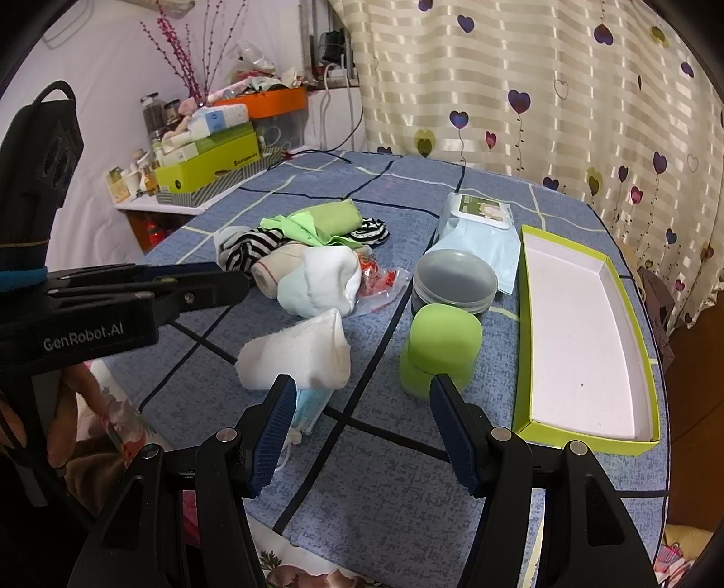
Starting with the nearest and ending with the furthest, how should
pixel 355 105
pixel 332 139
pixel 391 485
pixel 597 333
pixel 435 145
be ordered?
pixel 391 485 < pixel 597 333 < pixel 435 145 < pixel 355 105 < pixel 332 139

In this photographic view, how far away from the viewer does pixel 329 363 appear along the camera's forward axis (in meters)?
0.160

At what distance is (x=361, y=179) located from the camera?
20.04 inches

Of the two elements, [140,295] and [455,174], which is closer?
[140,295]

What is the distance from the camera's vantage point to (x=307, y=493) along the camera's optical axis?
0.498 feet

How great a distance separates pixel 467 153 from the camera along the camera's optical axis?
22.68 inches

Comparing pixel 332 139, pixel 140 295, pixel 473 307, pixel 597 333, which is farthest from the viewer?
pixel 332 139

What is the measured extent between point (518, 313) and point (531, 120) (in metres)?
0.583

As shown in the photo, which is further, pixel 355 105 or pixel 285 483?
pixel 355 105

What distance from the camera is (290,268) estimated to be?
26.3 centimetres

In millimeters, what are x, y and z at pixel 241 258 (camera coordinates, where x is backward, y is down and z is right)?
(-266, -50, -123)

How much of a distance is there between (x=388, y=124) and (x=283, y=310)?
605 millimetres

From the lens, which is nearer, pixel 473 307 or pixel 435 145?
pixel 473 307

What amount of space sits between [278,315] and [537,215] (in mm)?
465

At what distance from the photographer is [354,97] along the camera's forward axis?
658 millimetres

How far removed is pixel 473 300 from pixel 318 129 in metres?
0.851

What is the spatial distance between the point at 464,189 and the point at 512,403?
0.428 m

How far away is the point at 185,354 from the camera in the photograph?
232 mm

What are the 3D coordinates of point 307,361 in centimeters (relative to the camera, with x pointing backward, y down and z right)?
(-16.5, 3.3, -3.3)

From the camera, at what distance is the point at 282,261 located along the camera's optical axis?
0.865 feet

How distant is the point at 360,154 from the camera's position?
648mm

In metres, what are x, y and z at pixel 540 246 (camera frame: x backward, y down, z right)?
(-0.323, -0.084, 0.249)

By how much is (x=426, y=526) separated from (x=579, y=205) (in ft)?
2.219
